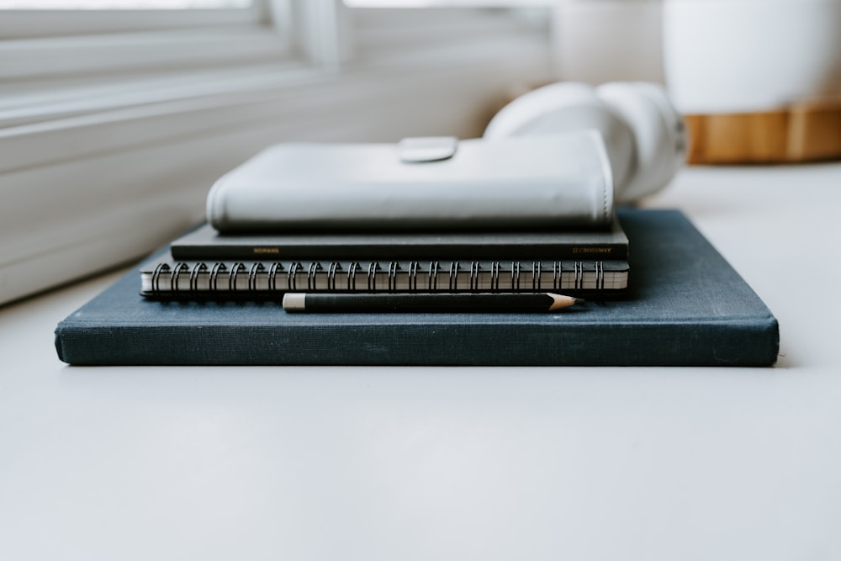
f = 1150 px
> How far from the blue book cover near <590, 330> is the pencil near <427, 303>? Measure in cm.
It's about 6.7 centimetres.
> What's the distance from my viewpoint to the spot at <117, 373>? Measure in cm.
Looks like 47.5 centimetres.
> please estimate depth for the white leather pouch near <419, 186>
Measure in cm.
Depth: 50.9 centimetres.
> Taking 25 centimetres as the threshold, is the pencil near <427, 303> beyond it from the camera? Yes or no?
Yes
